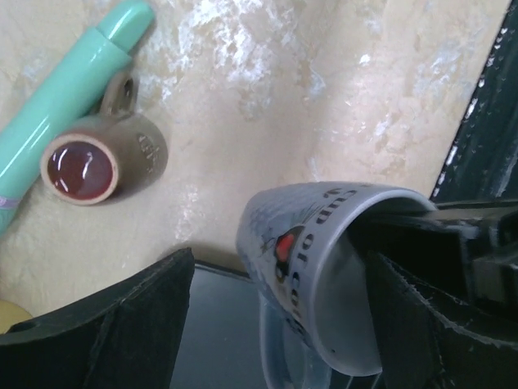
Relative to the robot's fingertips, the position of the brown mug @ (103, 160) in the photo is higher.
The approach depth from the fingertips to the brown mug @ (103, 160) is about 6.9 cm.
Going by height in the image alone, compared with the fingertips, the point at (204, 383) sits lower.
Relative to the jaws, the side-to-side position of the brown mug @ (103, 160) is 10.3 cm to the left.
